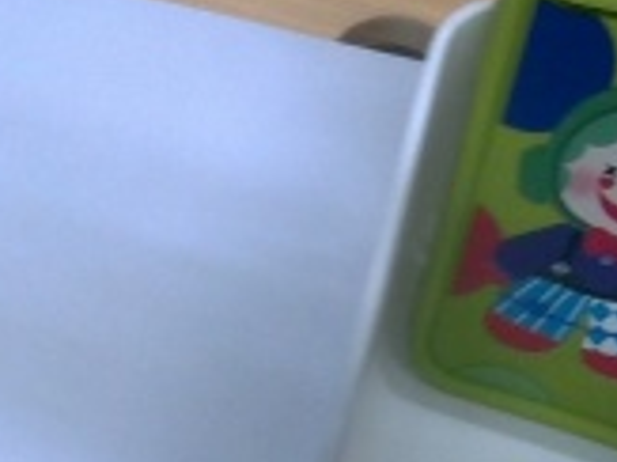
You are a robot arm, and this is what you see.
(1) Find the distance between pixel (88, 134) and the camera.
Solution: 277 mm
(2) Estimate how far from the lens pixel (111, 395) is.
Solution: 235 mm
(3) Tell me how far it is between pixel (88, 134) and pixel (312, 107).
Solution: 78 mm
(4) Distance of pixel (399, 354) from the lens?
Solution: 233 mm
